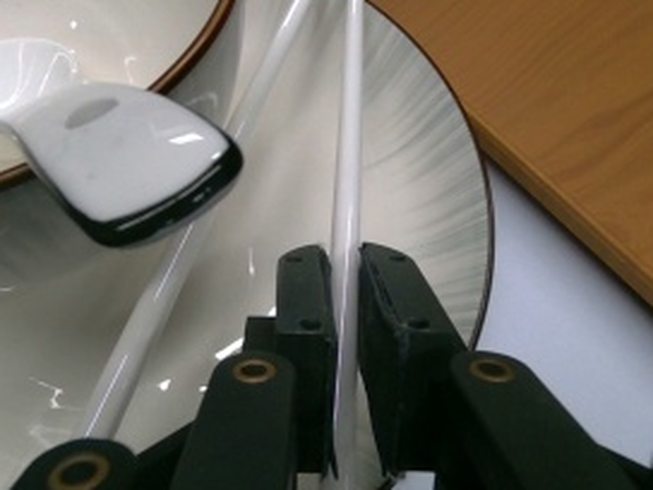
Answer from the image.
* **further back: the spot at pixel <567, 152> or the spoon seen at <102, 162>:** spot at pixel <567, 152>
